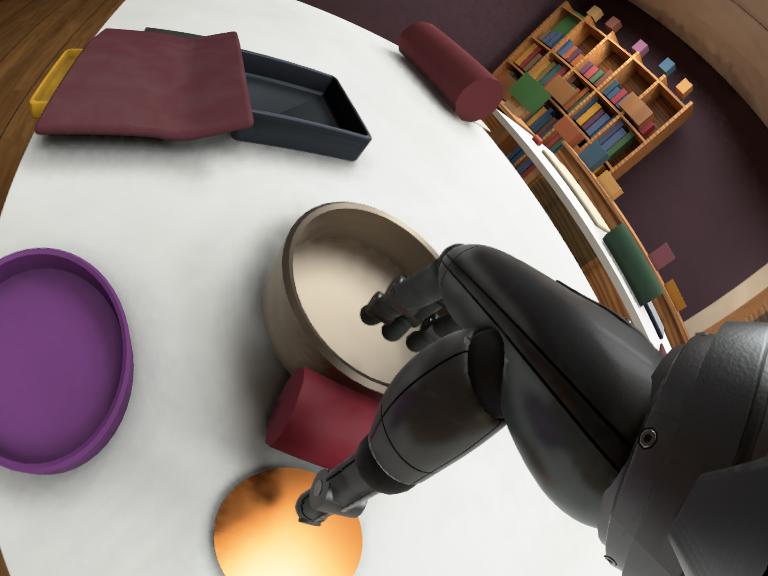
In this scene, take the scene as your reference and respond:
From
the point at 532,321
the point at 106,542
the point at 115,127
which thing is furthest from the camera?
the point at 115,127

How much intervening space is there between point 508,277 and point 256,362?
187 mm

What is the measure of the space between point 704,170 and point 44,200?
4632mm

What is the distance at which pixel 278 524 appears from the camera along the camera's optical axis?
0.163 meters

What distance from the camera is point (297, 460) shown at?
0.200 m

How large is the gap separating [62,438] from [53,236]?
0.147 metres

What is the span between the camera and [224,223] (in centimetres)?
26.4

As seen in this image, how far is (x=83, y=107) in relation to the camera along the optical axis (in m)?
0.183

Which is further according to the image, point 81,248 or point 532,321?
point 81,248

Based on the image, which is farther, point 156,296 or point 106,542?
point 156,296

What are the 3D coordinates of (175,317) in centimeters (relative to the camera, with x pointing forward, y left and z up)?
(20.1, 14.5, -2.0)

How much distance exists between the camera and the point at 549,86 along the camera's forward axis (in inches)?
124.18

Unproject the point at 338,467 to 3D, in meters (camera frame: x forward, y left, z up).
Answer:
(0.123, 0.019, -0.074)

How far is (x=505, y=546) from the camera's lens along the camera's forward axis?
0.802 feet

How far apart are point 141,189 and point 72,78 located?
17.1 centimetres

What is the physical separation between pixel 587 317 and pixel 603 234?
2091mm

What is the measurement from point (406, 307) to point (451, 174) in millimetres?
505

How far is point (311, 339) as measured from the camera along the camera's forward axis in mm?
200

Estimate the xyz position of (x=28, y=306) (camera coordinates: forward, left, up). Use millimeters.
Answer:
(128, 229, -12)

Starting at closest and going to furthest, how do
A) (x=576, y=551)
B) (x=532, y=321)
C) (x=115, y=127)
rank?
(x=532, y=321) → (x=115, y=127) → (x=576, y=551)

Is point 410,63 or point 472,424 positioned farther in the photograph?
point 410,63

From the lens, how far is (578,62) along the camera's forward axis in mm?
2844

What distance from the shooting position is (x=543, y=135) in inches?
134.48
